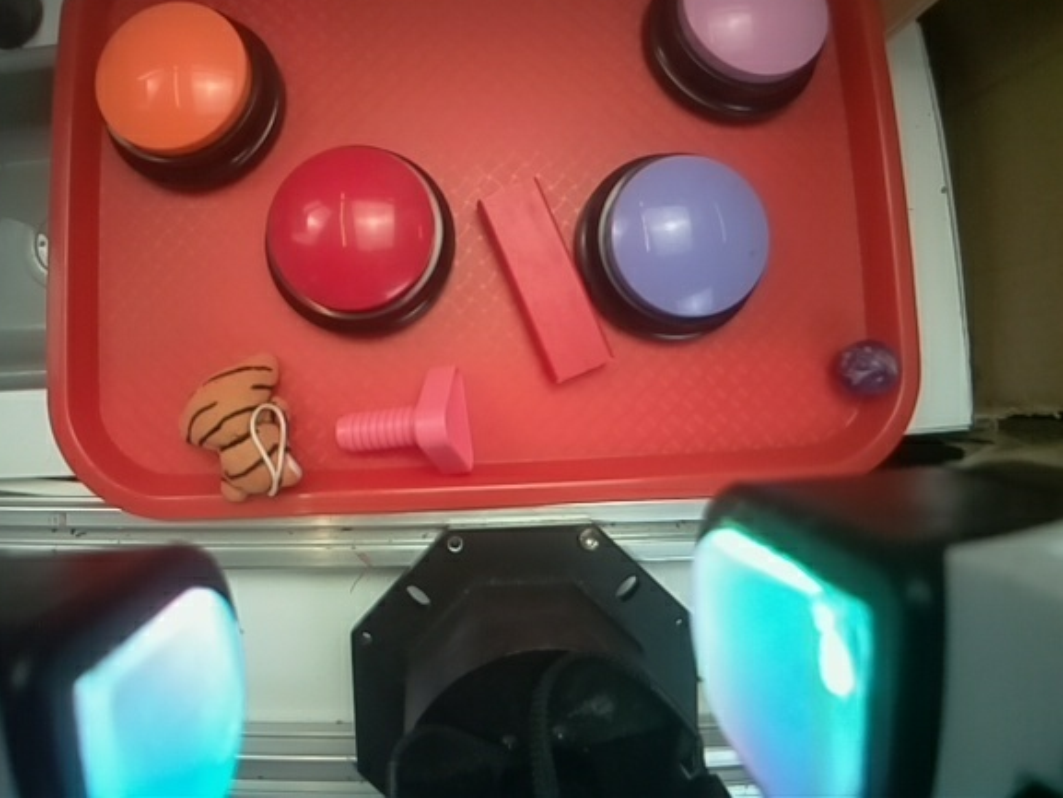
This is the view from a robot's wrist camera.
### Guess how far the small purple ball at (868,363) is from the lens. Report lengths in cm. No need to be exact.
28 centimeters

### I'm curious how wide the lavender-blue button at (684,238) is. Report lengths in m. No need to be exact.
0.08 meters

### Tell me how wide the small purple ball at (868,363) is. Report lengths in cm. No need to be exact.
3 centimeters

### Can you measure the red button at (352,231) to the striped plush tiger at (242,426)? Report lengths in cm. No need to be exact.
9 centimeters

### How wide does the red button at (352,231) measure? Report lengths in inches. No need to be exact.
3 inches

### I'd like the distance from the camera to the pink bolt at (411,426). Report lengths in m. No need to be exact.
0.26 meters

